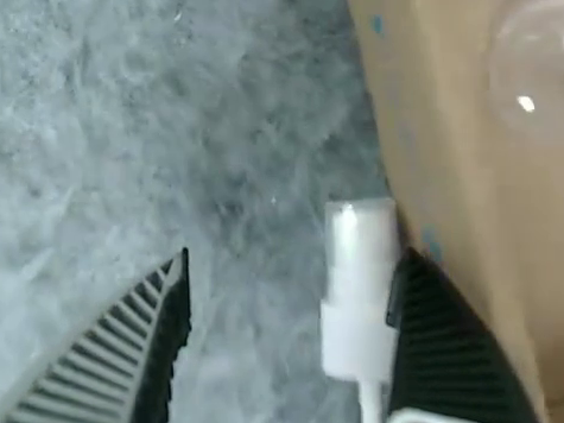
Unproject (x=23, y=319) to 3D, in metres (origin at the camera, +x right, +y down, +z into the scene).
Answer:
(-0.073, 0.030, 0.147)

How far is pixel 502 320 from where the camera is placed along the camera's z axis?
0.10m

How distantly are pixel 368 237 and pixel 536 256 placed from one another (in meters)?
0.06

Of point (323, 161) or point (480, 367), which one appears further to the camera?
point (323, 161)

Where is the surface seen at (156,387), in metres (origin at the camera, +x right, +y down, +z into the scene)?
(-0.023, 0.032, 0.096)

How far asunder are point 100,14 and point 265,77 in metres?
0.05

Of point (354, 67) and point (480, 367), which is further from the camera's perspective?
point (354, 67)

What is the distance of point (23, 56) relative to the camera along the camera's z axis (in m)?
0.14

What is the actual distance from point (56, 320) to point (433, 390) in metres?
0.10

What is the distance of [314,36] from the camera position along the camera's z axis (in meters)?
0.14

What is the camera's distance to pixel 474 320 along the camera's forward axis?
0.10 m

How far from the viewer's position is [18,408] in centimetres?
8.2

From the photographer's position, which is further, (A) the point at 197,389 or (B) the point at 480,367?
(A) the point at 197,389

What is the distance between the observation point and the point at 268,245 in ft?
0.48

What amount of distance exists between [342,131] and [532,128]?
52 millimetres

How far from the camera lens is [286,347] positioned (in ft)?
0.49

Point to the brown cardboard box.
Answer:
[439, 121]

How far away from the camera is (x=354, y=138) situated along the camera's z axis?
144 millimetres
